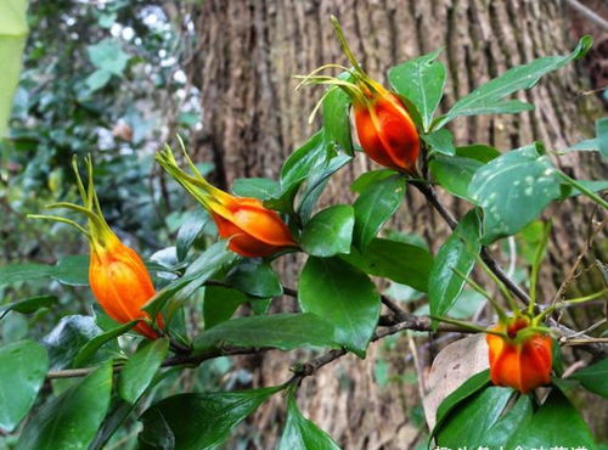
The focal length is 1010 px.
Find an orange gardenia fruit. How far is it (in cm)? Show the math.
Pixel: (112, 263)
Endpoints: (73, 161), (148, 338)
Span in the image = sqrt((148 - 73)^2 + (338 - 161)^2) = 192 px
Physical span ≈ 5.3 cm
Distance from the camera = focal length * physical span / span in the image = 1010 * 5.3 / 192 = 27.9 cm
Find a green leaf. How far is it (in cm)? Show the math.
Pixel: (511, 85)
Endpoints: (434, 127), (591, 43)
Span in the image = sqrt((591 - 434)^2 + (127 - 43)^2) = 178 px
Physical span ≈ 5.1 cm
Distance from the camera = focal length * physical span / span in the image = 1010 * 5.1 / 178 = 28.9 cm
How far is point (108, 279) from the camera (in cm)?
27.2
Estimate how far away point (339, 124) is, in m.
0.279
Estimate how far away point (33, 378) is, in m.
0.247
